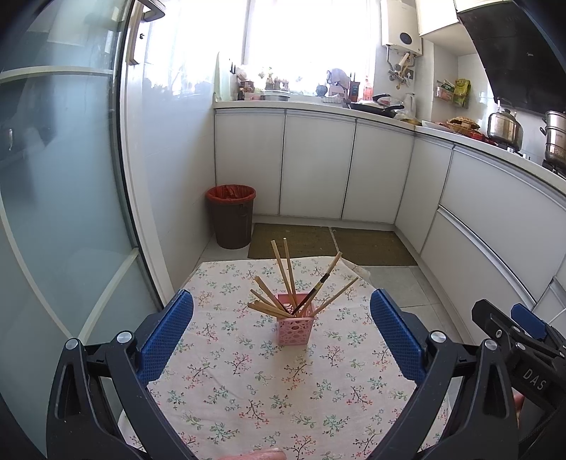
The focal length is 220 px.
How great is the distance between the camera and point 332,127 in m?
1.113

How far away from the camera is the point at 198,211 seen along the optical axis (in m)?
1.053

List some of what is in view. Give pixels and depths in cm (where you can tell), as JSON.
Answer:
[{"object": "pink perforated holder", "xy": [294, 325], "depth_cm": 40.5}, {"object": "glass door", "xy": [53, 177]}, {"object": "floral tablecloth", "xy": [255, 389], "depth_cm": 34.0}, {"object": "red liner", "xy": [223, 193]}]

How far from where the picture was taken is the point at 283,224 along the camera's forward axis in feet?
4.766

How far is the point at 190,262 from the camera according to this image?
98.1 cm

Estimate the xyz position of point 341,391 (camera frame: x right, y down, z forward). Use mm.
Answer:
(115, 318, 338)

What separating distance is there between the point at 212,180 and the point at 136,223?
2.970ft

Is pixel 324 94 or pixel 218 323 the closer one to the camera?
pixel 218 323

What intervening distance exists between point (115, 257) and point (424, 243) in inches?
52.09

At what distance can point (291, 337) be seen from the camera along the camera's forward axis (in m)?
0.427

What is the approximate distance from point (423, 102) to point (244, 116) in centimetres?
141.2

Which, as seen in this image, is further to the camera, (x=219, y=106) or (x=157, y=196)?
(x=219, y=106)

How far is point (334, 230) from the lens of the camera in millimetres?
1443

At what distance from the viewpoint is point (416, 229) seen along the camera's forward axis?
44.58 inches

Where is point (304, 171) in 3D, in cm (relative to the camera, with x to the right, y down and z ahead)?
(12.6, -35.5, 125.0)

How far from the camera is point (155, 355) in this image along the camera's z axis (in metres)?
0.068

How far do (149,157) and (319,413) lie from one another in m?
0.797

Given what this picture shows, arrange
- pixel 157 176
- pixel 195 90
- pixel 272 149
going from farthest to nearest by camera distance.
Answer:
pixel 272 149, pixel 195 90, pixel 157 176
